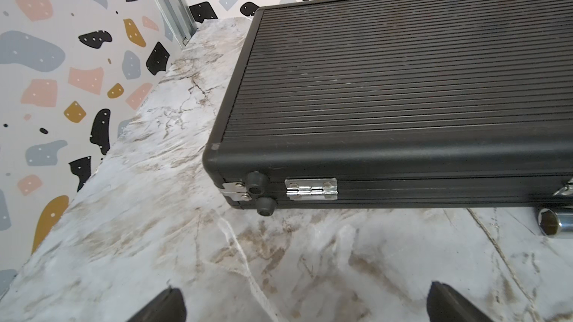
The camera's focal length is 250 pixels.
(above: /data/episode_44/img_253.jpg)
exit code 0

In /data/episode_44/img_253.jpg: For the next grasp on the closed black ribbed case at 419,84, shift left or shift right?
right
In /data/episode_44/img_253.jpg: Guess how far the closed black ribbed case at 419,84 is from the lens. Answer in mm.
172
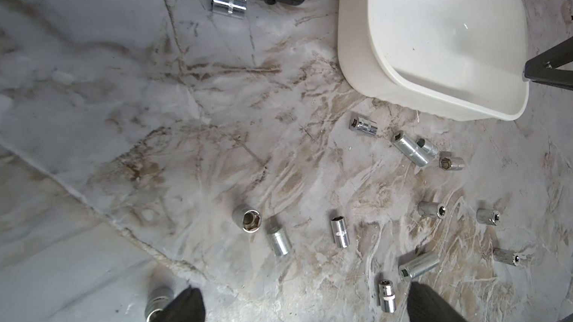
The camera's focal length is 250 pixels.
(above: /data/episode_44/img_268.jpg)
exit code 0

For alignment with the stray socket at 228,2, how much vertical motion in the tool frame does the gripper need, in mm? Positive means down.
-98
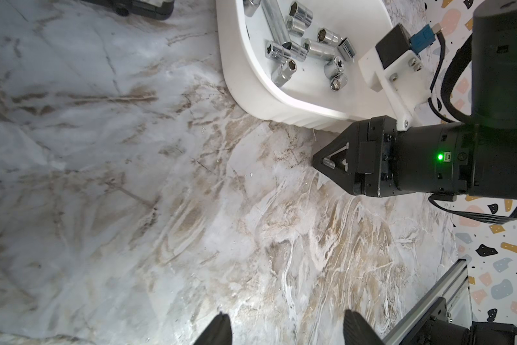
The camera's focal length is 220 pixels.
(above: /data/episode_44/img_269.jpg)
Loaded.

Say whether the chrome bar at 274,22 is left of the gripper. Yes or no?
yes
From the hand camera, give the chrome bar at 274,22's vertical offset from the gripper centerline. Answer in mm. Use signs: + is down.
-143
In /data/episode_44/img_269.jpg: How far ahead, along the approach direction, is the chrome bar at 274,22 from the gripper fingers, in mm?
235
